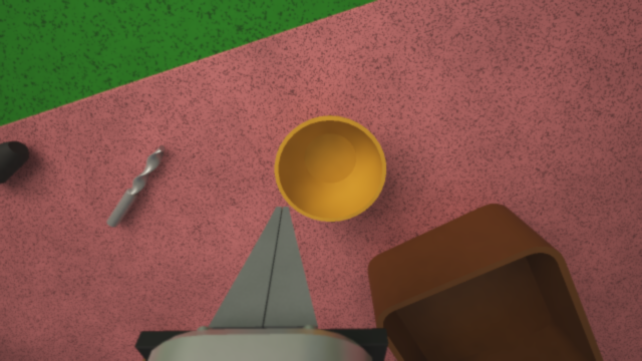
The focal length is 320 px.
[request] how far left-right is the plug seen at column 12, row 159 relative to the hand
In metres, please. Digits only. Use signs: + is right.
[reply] -0.240
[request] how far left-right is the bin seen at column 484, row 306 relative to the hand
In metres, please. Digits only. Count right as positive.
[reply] +0.188
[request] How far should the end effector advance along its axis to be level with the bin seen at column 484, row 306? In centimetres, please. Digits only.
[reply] 5.1
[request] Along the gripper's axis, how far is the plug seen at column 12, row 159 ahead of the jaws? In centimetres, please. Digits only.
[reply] 9.9
